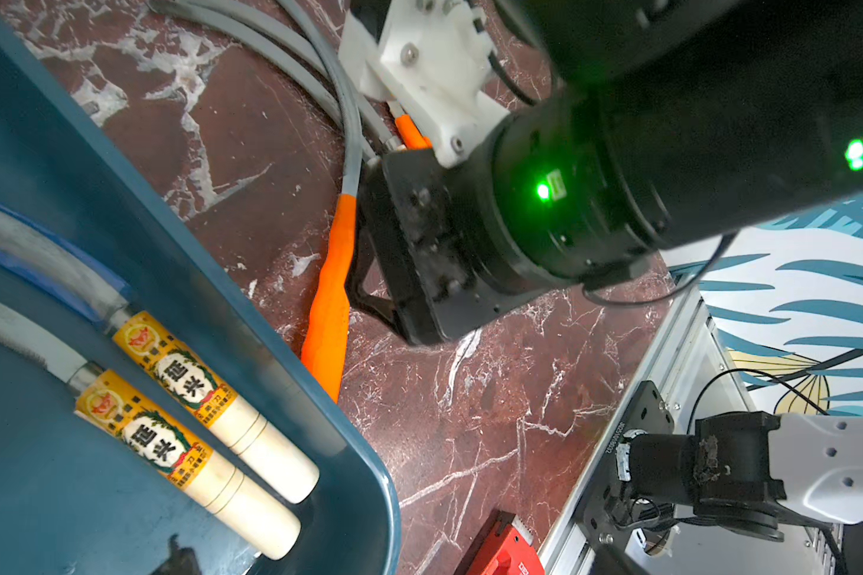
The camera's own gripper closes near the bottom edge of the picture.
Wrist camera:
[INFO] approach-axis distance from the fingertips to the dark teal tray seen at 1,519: 6 centimetres.
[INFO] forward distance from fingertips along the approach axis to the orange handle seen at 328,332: 17 centimetres.
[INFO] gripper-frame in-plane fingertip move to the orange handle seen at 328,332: 4 centimetres left, 3 centimetres down.
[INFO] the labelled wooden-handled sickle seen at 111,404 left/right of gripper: Left.
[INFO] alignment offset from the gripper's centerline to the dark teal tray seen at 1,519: 17 centimetres left, 6 centimetres down.
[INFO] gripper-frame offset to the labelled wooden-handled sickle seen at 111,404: 13 centimetres left, 2 centimetres down, 9 centimetres forward.
